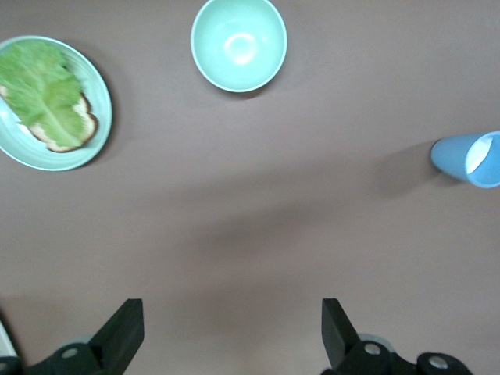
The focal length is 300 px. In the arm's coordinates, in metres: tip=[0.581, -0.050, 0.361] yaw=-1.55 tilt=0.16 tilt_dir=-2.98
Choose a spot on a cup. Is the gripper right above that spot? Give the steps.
Cup: pixel (466, 156)
Where the gripper would land: (241, 176)
Offset right in the image ~ 0.323 m
Offset up in the image ~ 0.038 m
Image right, in the arm's axes = (cos(yaw), sin(yaw)) = (cos(-1.55), sin(-1.55)) = (0.021, -1.000)
Image up, in the arm's axes = (-sin(yaw), cos(yaw)) = (1.000, 0.021)
Move = offset right * image right + offset up * image up = 0.323 * (0.021, -1.000) + 0.038 * (1.000, 0.021) = (0.045, -0.322) m
Target = tip + move = (0.581, -0.050) + (0.045, -0.322) = (0.626, -0.372) m
Distance to move = sqrt(0.045**2 + (-0.322)**2) = 0.325 m
Lined up (within 0.02 m)? 0.325 >= 0.02, so no
